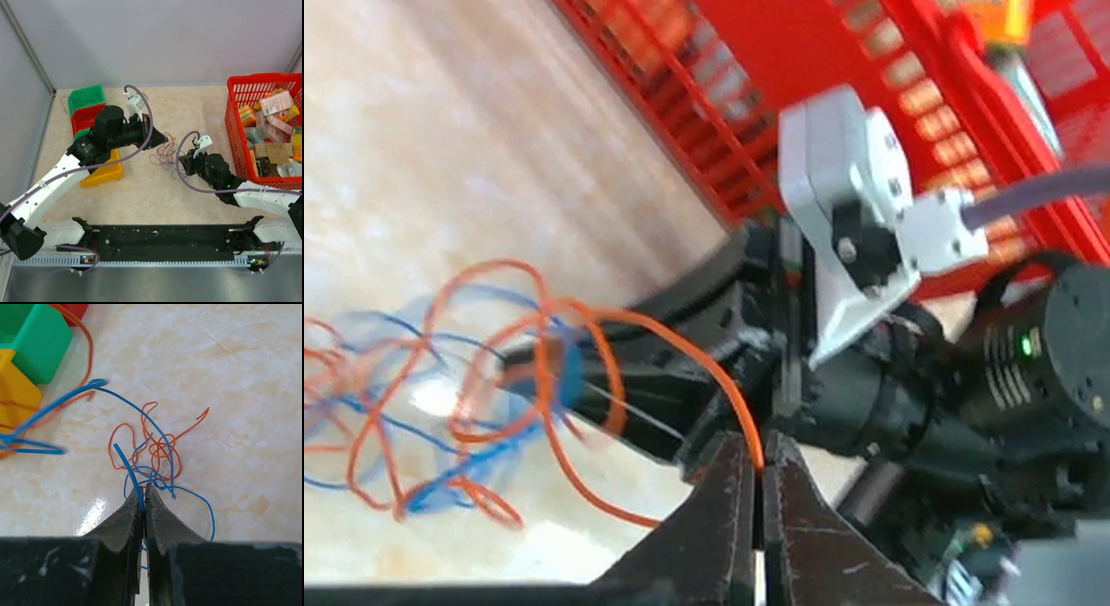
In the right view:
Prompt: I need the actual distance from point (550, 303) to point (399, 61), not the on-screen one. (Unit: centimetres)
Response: Roughly 16.0 centimetres

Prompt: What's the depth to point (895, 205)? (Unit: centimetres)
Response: Roughly 22.1 centimetres

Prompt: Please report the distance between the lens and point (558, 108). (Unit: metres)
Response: Roughly 0.504 metres

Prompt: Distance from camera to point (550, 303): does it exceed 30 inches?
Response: No

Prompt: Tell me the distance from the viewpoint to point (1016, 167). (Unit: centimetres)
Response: Roughly 35.6 centimetres

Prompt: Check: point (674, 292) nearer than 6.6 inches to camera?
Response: No

